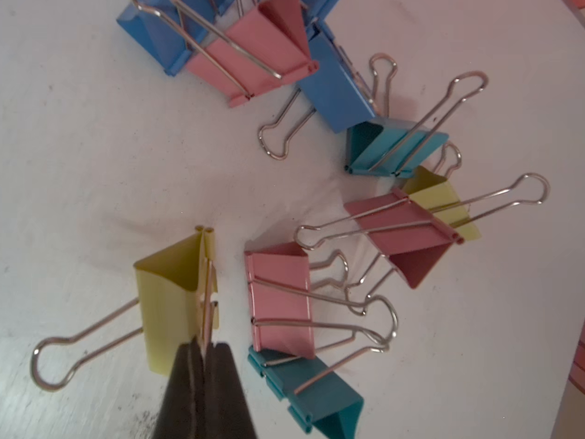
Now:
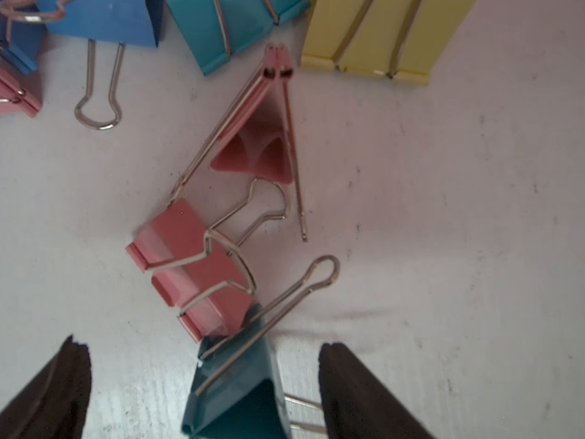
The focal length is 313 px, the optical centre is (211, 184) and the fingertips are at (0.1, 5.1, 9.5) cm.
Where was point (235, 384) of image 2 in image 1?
[326, 395]
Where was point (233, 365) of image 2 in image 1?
[317, 381]
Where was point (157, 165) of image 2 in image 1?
[289, 207]
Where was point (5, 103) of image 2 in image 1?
[237, 89]
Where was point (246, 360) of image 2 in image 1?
[325, 380]
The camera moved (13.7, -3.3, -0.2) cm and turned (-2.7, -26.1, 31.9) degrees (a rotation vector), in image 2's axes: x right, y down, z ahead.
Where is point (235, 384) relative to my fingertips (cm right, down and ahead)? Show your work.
Same point in image 1: (326, 395)
Lens distortion: small
Corrected for the turn = (326, 395) rotated by (2.7, 26.1, -31.9) degrees = (680, 286)
Shift in x = 680 - 235 = 445 px
Pixels from centre = 680 - 211 = 469 px
Depth = (focal length * move right - pixels from centre * move ahead) / shift = (313 * 13.7 - 469 * (-0.2)) / 445 = (4288.1 - (-93.8)) / 445 = 4381.9 / 445 = 9.8 cm
Right of the camera: about 0.8 cm
Down from the camera: about 5.9 cm
Offset = (right, down, depth) - fingertips = (0.8, 5.9, 9.8) - (0.1, 5.1, 9.5) = (0.7, 0.8, 0.3) cm
Would closing now pinch that exact spot? yes
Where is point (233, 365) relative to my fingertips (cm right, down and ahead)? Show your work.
Same point in image 1: (317, 381)
Lens distortion: small
Corrected for the turn = (317, 381) rotated by (2.7, 26.1, -31.9) degrees = (649, 274)
Shift in x = 649 - 233 = 416 px
Pixels from centre = 649 - 211 = 438 px
Depth = (focal length * move right - pixels from centre * move ahead) / shift = (313 * 13.7 - 438 * (-0.2)) / 416 = (4288.1 - (-87.6)) / 416 = 4375.7 / 416 = 10.5 cm
Right of the camera: about 0.8 cm
Down from the camera: about 5.7 cm
Offset = (right, down, depth) - fingertips = (0.8, 5.7, 10.5) - (0.1, 5.1, 9.5) = (0.7, 0.6, 1.0) cm
Would closing now pinch that exact spot? maybe
